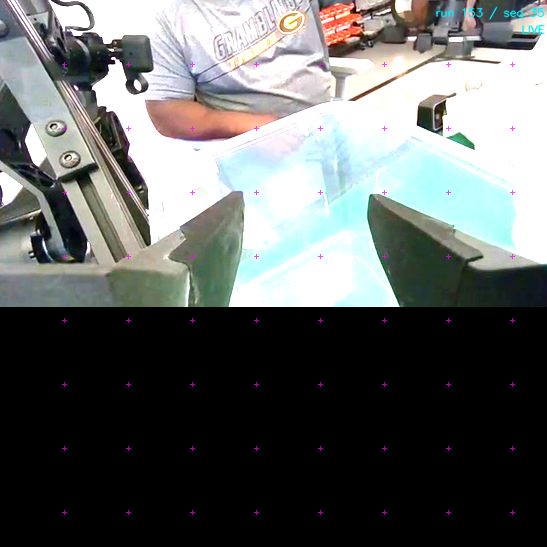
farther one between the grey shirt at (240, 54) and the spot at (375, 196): the grey shirt at (240, 54)
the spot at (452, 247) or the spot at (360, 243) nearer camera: the spot at (452, 247)
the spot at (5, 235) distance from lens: 205 mm
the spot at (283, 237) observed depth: 337 mm
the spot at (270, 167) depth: 289 mm
